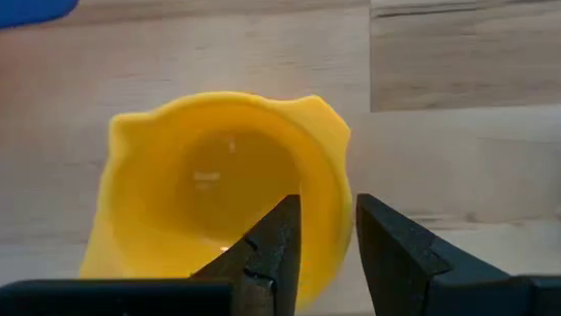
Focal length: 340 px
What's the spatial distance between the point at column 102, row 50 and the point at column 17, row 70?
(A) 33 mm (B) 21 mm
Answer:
A
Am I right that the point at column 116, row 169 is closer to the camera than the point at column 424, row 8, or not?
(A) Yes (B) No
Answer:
A
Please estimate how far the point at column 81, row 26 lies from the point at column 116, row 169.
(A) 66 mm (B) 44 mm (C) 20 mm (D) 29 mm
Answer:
A
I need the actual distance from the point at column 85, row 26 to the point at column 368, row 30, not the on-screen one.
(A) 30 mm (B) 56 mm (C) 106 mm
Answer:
C
